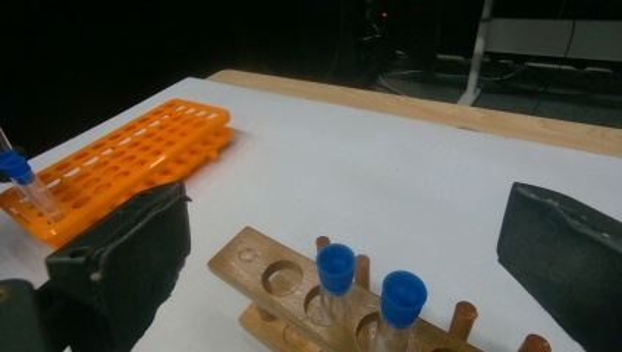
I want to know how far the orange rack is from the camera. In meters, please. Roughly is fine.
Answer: about 0.37m
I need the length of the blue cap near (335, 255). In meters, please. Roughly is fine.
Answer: about 0.02m
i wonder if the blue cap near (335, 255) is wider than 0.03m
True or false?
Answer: false
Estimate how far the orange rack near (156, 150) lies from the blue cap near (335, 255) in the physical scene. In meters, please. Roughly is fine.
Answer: about 0.31m
